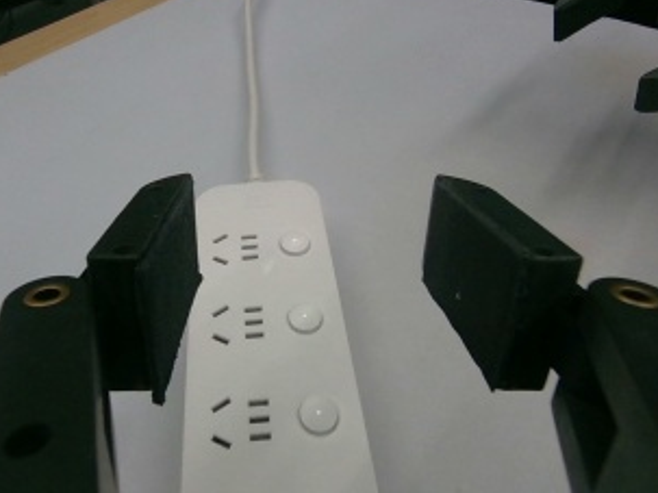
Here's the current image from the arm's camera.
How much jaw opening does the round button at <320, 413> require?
0.5 in.
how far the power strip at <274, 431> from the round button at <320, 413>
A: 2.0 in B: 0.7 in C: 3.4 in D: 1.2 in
B
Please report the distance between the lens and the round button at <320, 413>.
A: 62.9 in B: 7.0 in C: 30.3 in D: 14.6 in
B
